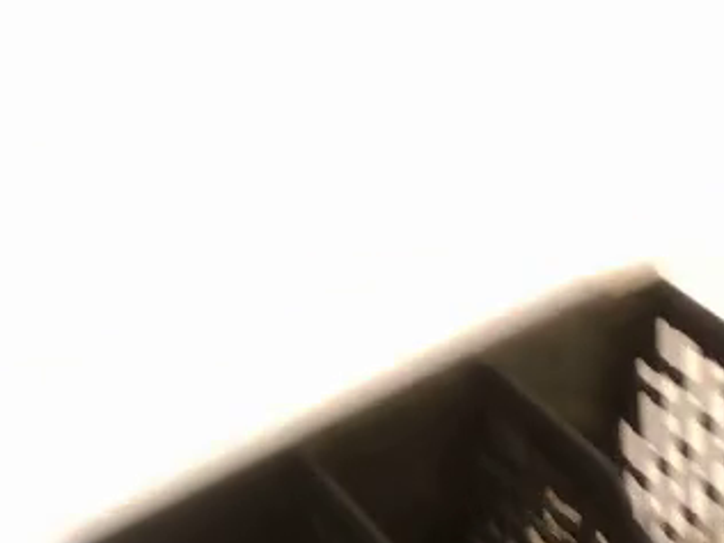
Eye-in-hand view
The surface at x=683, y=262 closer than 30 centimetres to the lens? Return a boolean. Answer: False
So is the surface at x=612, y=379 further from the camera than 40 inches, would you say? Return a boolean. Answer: False
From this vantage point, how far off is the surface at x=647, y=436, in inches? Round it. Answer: 24 inches
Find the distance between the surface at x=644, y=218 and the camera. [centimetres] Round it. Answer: 59 centimetres
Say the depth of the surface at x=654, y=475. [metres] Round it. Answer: 0.62 metres
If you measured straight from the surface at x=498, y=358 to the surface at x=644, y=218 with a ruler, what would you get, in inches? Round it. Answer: 4 inches
